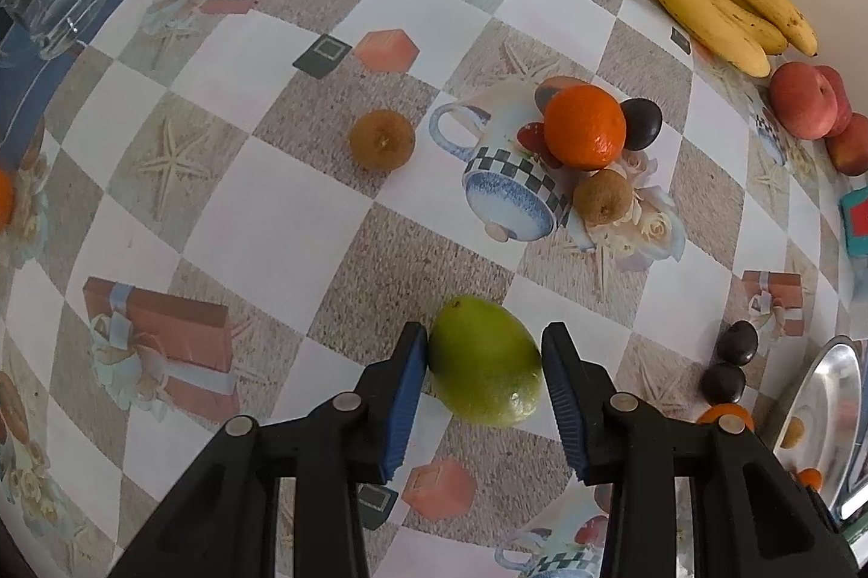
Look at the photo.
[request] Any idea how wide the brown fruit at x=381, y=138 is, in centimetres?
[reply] 2.5 cm
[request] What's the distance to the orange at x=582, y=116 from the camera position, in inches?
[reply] 5.7 in
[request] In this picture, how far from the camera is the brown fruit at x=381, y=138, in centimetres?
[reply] 13.3 cm
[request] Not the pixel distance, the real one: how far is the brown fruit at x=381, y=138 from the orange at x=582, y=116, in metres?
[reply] 0.082 m
